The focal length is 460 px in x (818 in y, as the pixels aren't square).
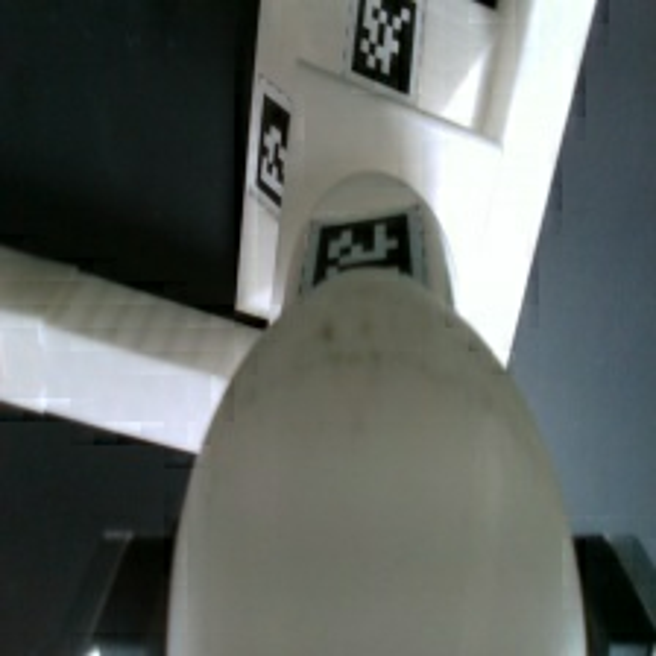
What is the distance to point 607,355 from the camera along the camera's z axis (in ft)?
0.703

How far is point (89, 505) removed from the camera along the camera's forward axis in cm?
22.2

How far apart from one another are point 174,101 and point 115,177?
0.030 metres

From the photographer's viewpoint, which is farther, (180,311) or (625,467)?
(625,467)

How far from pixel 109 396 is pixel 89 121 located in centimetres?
6.0

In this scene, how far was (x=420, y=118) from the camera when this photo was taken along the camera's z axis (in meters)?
0.122

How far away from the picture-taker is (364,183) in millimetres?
119

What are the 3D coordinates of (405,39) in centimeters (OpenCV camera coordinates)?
(2.5, -5.6, 16.2)

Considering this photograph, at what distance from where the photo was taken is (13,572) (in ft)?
0.752

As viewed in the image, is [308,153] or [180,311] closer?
[308,153]

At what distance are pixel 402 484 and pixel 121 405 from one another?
14.4 cm

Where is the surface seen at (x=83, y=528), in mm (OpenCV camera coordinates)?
(-120, 56, 225)

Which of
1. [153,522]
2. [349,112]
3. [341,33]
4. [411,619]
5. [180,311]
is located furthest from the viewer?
[153,522]

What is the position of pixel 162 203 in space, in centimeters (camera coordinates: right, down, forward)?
(-6.9, -2.7, 18.7)

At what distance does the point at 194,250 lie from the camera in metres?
0.193

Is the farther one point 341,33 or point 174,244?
point 174,244

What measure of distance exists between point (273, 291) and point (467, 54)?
0.292ft

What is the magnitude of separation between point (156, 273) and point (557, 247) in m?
0.171

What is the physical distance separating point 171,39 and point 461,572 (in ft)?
0.514

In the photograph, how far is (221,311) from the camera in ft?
0.654

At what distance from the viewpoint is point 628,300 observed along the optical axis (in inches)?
8.19

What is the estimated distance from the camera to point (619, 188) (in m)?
0.195

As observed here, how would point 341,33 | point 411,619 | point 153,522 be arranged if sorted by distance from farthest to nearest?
1. point 153,522
2. point 341,33
3. point 411,619
